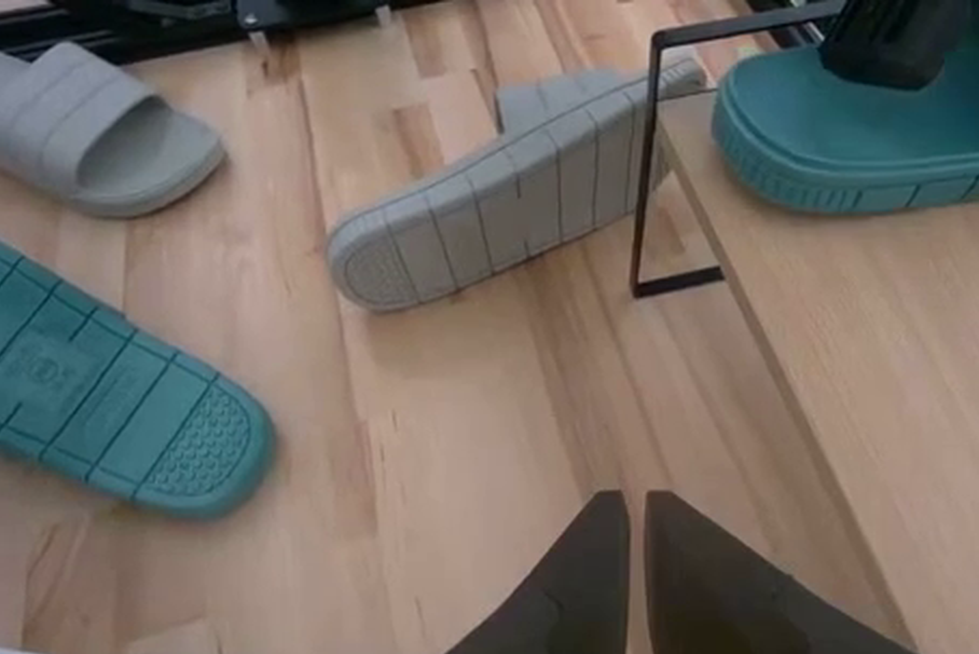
the teal slide @ x=971, y=119 alignment move from the gripper's centerline	right 5.9 inches, up 2.4 inches
the teal slide @ x=971, y=119 forward offset from the gripper tips along the gripper's pointing direction	8.2 inches
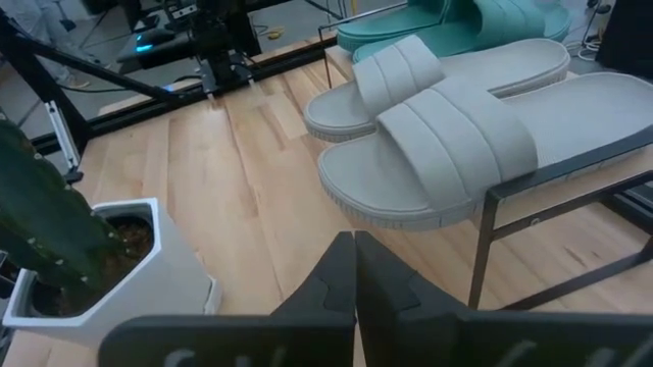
the grey slides @ x=449, y=122 alignment move from the gripper's centerline	right 2.8 inches, up 0.7 inches
the grey slides @ x=449, y=122 forward offset from the gripper tips along the gripper's pointing direction	4.7 inches
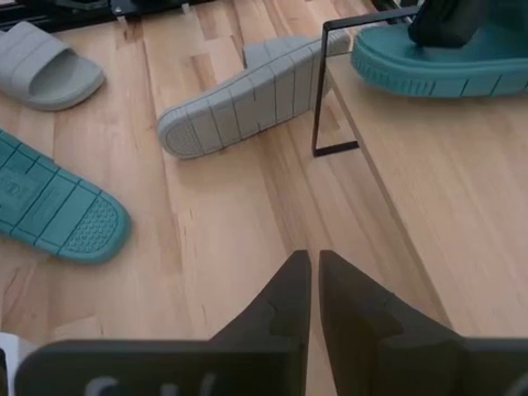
the thin black leg @ x=321, y=89 alignment move from the gripper's centerline	right 1.0 inches, up 1.4 inches
the thin black leg @ x=321, y=89 forward offset from the gripper tips along the gripper's pointing direction	10.7 inches
